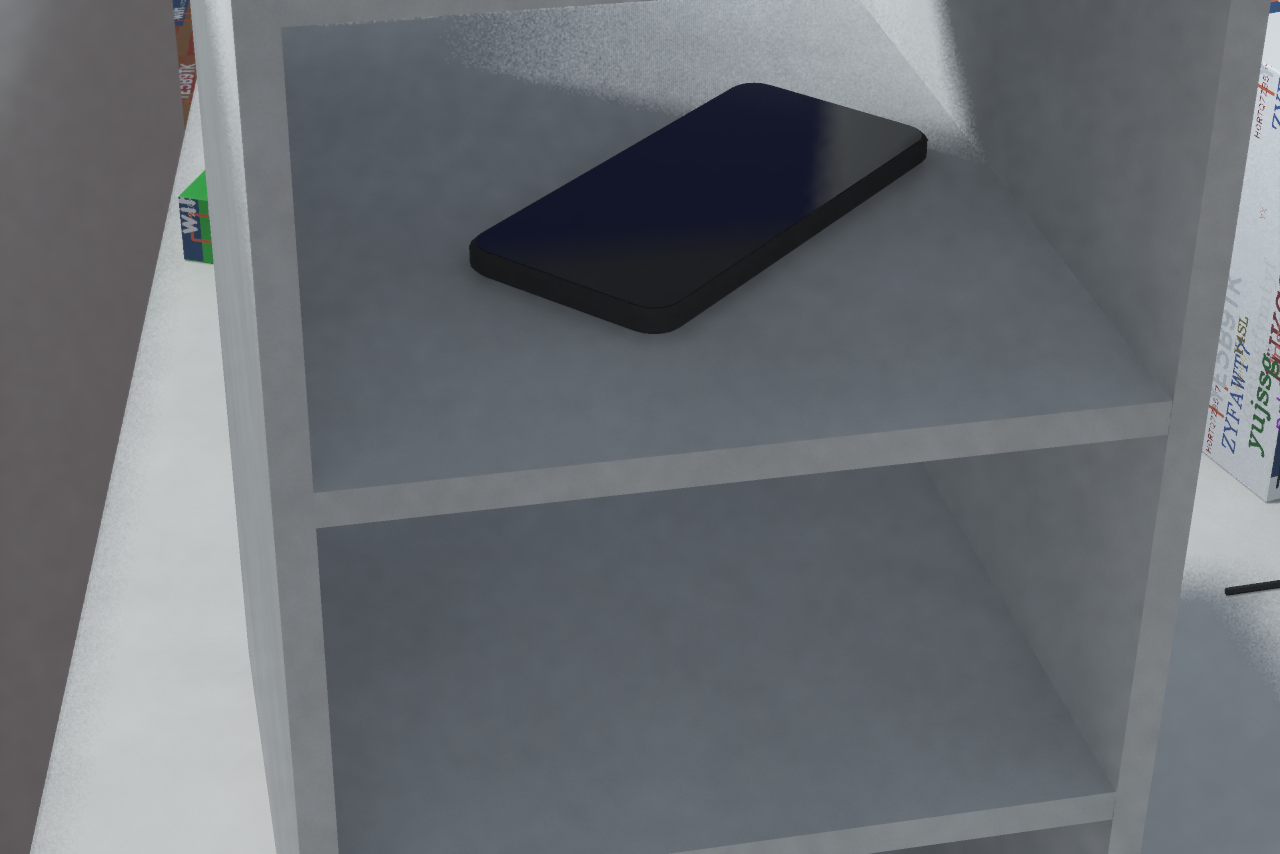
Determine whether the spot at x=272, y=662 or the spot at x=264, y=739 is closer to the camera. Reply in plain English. In the comparison between the spot at x=272, y=662 and the spot at x=264, y=739, the closer to the camera is the spot at x=272, y=662.
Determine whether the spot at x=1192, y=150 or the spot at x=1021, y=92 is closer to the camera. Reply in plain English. In the comparison between the spot at x=1192, y=150 and the spot at x=1021, y=92, the closer to the camera is the spot at x=1192, y=150.
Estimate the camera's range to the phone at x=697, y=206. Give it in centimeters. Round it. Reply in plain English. The phone at x=697, y=206 is at a depth of 73 cm.
